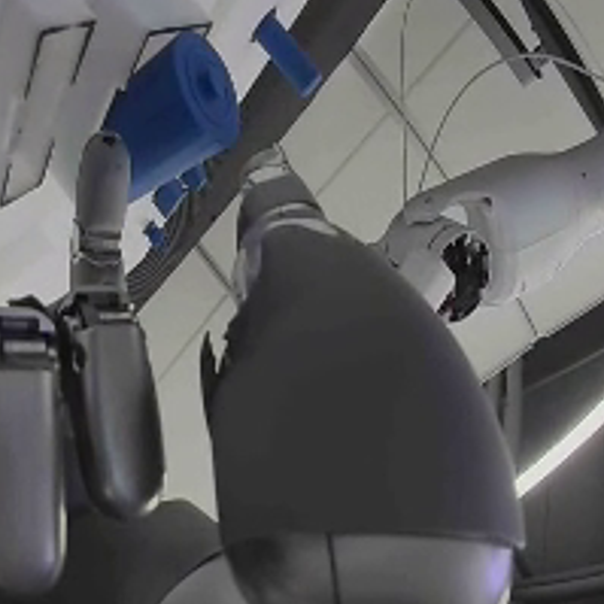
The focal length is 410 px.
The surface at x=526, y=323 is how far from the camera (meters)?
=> 1.70m
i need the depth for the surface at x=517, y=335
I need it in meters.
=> 1.72m
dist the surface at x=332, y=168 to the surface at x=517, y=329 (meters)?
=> 0.97m
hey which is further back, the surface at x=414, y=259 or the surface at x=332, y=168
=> The surface at x=332, y=168
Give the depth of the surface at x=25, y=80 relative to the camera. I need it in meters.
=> 0.07m
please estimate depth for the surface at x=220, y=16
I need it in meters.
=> 0.17m
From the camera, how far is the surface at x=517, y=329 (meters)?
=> 1.71m
